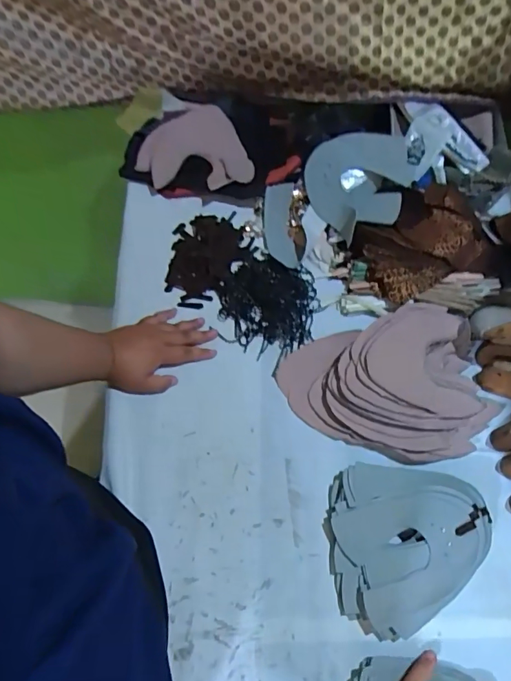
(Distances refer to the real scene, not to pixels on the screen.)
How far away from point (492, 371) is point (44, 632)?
24.91 inches

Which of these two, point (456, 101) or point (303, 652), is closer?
point (303, 652)

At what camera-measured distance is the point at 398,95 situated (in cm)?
86.0

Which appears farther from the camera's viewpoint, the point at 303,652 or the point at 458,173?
the point at 458,173

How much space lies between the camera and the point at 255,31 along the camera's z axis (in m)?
0.821

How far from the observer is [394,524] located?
1.798ft

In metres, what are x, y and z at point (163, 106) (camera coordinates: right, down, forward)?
(-0.159, -0.406, 0.929)

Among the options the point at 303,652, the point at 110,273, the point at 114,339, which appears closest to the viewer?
the point at 303,652

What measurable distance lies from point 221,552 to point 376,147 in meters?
0.677

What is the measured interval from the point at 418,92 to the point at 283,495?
724 mm

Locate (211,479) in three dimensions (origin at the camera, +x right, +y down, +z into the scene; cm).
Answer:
(-5.9, 20.0, 61.9)

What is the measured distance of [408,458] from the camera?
2.001ft

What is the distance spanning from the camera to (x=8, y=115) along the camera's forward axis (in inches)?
39.71

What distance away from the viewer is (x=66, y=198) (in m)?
1.191

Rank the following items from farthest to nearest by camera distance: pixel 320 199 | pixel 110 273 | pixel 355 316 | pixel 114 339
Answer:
pixel 110 273 → pixel 320 199 → pixel 355 316 → pixel 114 339

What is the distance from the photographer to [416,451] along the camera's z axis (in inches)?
23.85

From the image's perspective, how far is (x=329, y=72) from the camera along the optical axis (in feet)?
2.857

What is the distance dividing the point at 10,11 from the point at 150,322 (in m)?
0.582

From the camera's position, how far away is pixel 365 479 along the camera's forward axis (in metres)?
0.584

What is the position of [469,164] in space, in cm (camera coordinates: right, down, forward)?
(37.0, -28.8, 81.2)

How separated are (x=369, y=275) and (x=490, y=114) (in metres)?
0.411

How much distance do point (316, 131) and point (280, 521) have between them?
634 mm

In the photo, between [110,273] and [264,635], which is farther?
[110,273]
